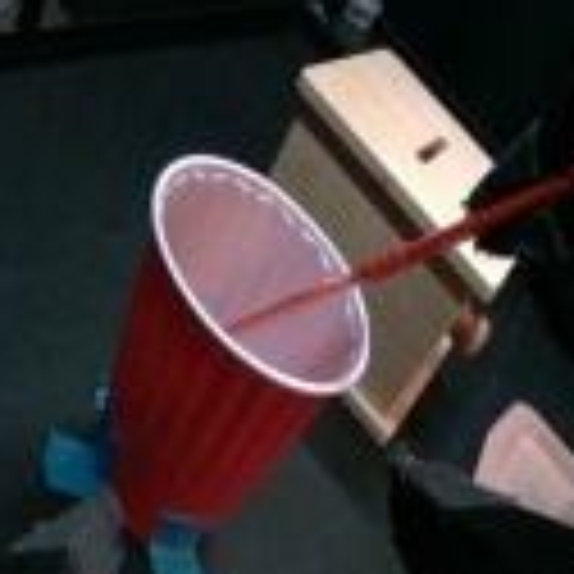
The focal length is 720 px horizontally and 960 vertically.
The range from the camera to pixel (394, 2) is 103.2 centimetres.
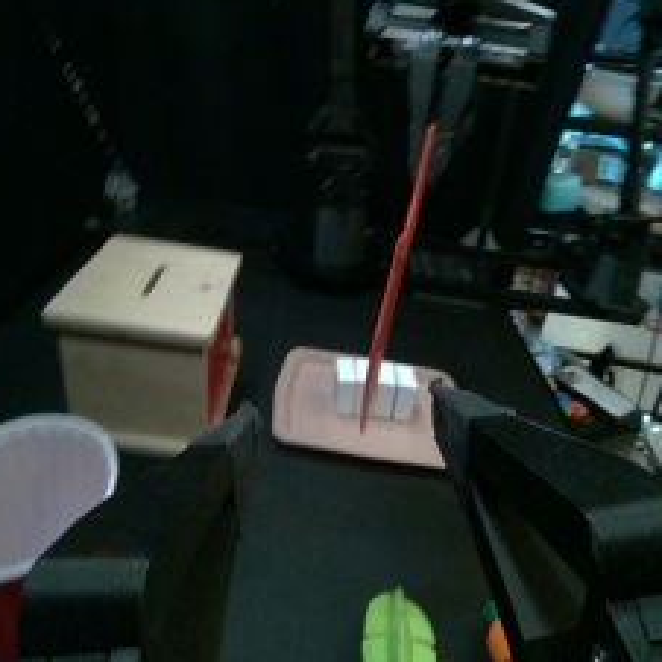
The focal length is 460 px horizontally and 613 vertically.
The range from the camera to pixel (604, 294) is 97.1 centimetres.
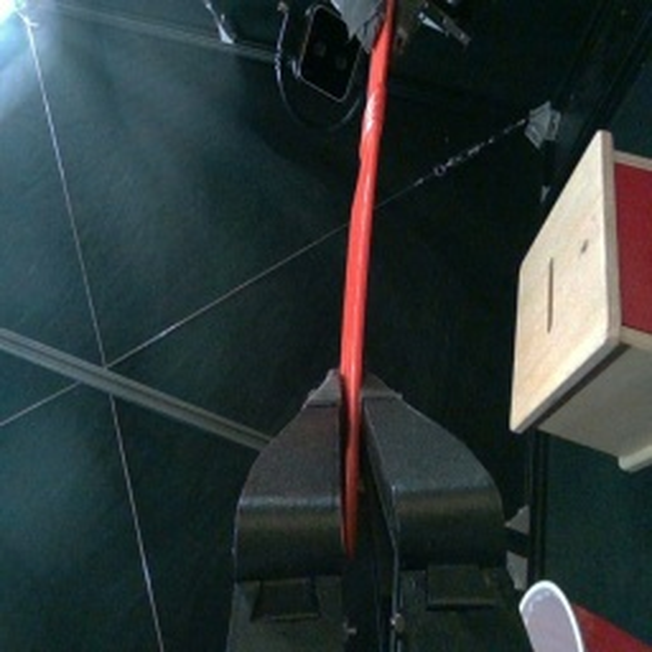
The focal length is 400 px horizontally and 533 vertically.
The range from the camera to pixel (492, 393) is 60.8 centimetres.
